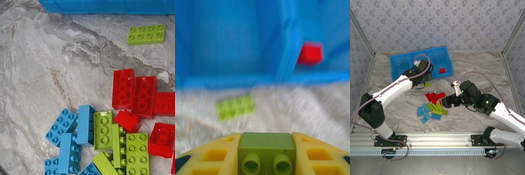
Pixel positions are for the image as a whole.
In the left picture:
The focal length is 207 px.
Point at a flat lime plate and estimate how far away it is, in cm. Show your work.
Pixel: (147, 34)
Opposite edges: (127, 36), (164, 33)
Size in pixels = √((164 - 127)² + (36 - 33)²) = 37 px
True size ≈ 6.3 cm
Depth = focal length × true size / size in pixels = 207 × 6.3 / 37 = 35.2 cm
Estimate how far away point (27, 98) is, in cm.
43.6
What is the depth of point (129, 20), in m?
0.395
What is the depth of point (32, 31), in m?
0.500
